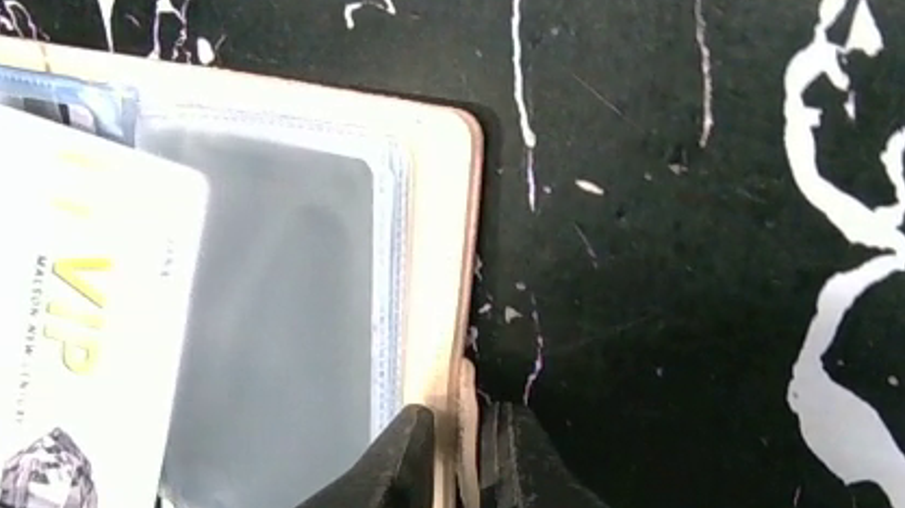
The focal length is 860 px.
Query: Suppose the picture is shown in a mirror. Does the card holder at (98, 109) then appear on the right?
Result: Yes.
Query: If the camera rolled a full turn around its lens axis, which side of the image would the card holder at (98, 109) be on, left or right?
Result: Left.
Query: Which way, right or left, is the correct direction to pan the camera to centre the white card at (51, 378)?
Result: Left.
